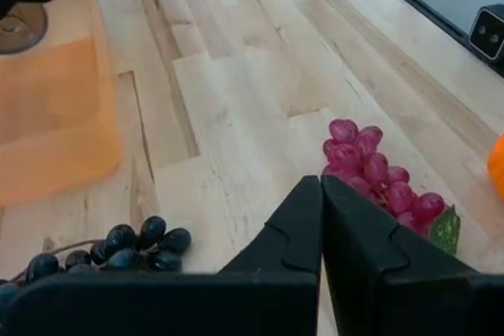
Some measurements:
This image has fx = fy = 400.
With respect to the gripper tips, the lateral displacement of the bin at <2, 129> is 0.289 m left.
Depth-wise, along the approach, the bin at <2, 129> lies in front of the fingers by 0.261 m.
